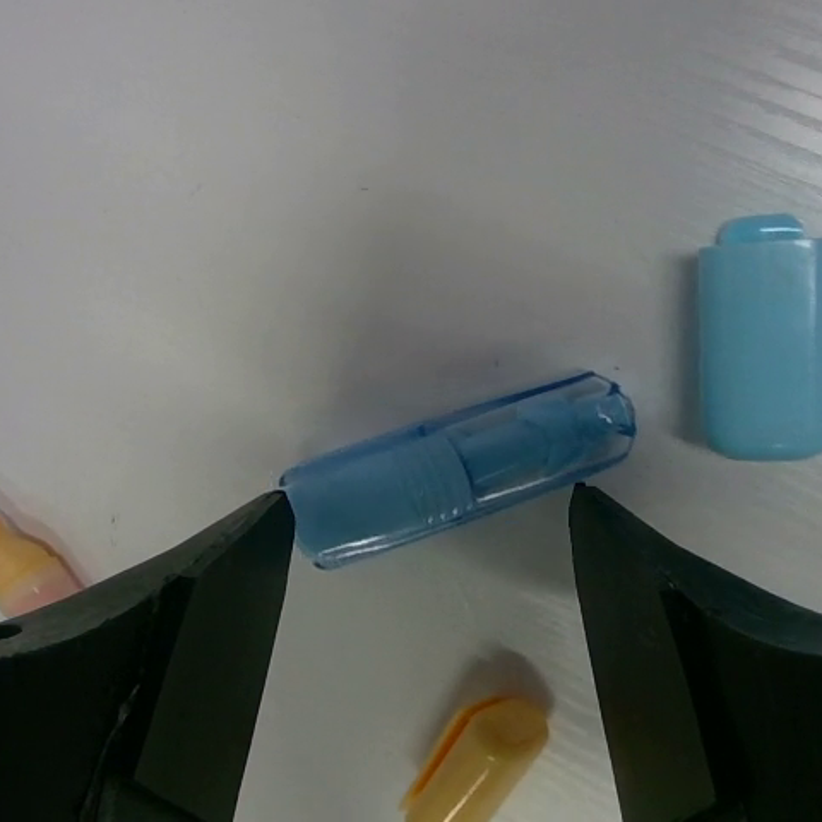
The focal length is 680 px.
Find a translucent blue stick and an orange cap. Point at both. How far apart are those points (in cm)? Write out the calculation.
Translucent blue stick: pixel (459, 468), depth: about 14.0 cm
Orange cap: pixel (476, 757), depth: about 15.1 cm
Offset across the image: about 6.6 cm
Depth offset = 15.1 - 14.0 = 1.1 cm
Straight-line distance = sqrt(offset across the image^2 + depth offset^2) = sqrt(6.6^2 + 1.1^2) = 6.7 cm
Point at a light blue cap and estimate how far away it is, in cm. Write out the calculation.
Pixel: (771, 348)
Edges: (764, 214), (764, 459)
Size in pixels = 459 - 214 = 245 px
True size: about 4.5 cm
Depth = focal length * true size / size in pixels = 680 * 4.5 / 245 = 12.5 cm
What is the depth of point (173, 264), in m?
0.168
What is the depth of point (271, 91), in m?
0.150
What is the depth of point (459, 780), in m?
0.153
